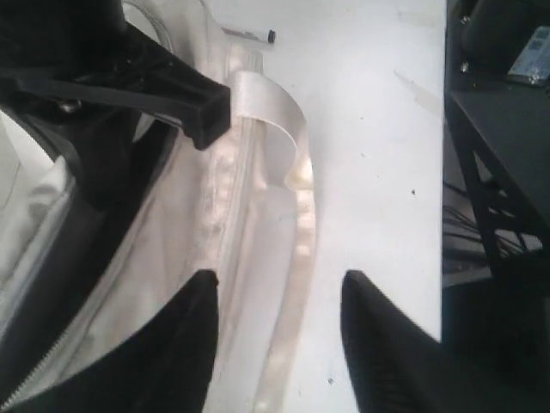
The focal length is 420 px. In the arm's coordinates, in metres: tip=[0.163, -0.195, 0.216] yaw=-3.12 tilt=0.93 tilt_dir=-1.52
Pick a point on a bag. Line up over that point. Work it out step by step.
Bag: pixel (212, 238)
Going straight down, the gripper lands at: (285, 395)
Offset right in the picture ≈ -0.040 m
Offset up in the picture ≈ 0.071 m
Picture right, in the arm's axes = (cos(yaw), sin(yaw)) = (cos(-3.12), sin(-3.12)) = (-1.000, -0.022)
Picture up, in the arm's axes = (-sin(yaw), cos(yaw)) = (0.022, -1.000)
Move = offset right × picture right + offset up × picture up = -0.040 × (-1.000, -0.022) + 0.071 × (0.022, -1.000) = (0.042, -0.070) m
Target = tip + move = (0.163, -0.195) + (0.042, -0.070) = (0.205, -0.265) m
Distance to move = √(0.042² + (-0.070)²) = 0.082 m
Lined up before moving (within 0.02 m)? 0.082 ≥ 0.02, so no
